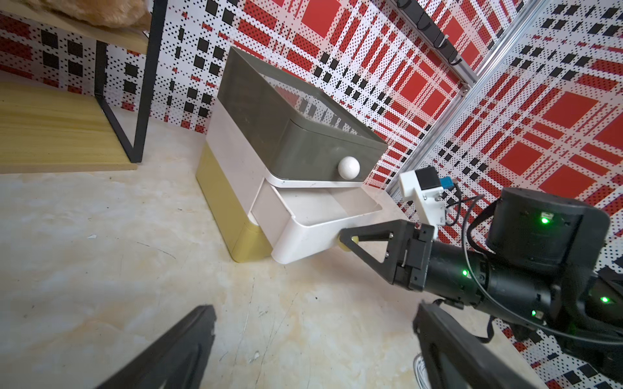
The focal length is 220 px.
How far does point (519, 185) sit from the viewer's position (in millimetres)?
618

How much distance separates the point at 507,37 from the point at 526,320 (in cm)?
84.0

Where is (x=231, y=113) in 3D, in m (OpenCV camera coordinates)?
(-0.116, -0.102, 0.304)

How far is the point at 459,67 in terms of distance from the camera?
0.65 m

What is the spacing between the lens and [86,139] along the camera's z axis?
327 mm

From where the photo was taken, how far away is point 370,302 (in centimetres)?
38.7

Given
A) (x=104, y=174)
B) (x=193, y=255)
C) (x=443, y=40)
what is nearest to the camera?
(x=193, y=255)

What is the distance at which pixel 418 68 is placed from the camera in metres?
0.66

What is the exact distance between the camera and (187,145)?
0.46 meters

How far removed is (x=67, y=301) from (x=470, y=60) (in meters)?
1.00

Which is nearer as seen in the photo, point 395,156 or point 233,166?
point 233,166

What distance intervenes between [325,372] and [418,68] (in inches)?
29.12

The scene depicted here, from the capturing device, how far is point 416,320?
3.90 inches

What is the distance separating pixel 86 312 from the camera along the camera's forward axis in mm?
199

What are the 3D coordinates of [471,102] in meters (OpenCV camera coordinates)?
(0.542, -0.289, 0.755)

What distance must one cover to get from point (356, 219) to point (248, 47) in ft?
1.43
